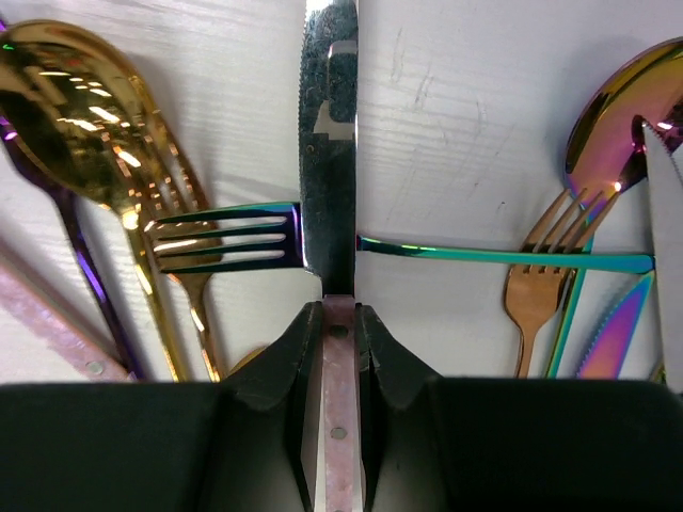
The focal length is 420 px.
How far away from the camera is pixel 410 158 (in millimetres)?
140

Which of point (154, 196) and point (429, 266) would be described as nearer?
point (154, 196)

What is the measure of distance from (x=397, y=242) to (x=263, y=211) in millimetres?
48

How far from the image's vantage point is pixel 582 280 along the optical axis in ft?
0.52

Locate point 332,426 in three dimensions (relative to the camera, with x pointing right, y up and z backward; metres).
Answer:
(-0.002, -0.062, -0.151)

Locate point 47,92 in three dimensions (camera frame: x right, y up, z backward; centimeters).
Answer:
(-7.5, 4.2, -10.8)

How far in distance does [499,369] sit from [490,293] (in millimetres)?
38

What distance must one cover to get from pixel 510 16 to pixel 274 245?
103 millimetres

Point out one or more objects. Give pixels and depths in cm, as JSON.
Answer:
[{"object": "rainbow fork", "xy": [224, 237], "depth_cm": 14.3}, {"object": "silver knife", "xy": [328, 139], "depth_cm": 12.4}, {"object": "gold spoon", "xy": [64, 85], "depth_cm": 10.7}, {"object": "copper fork", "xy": [530, 299], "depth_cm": 16.1}, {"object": "rainbow knife", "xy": [614, 331], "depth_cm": 16.7}, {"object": "rainbow spoon", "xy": [624, 117], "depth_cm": 12.6}]

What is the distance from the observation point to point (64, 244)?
0.463 ft

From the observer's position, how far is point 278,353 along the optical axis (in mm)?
96

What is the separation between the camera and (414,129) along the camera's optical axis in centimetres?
13.6

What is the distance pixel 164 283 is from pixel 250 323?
34 millimetres

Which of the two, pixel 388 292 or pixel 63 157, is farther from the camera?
pixel 388 292

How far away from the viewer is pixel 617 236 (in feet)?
0.51

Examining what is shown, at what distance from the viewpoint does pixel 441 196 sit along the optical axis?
14.5 cm

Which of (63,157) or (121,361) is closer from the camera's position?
(63,157)

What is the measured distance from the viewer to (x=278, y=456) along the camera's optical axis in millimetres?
54
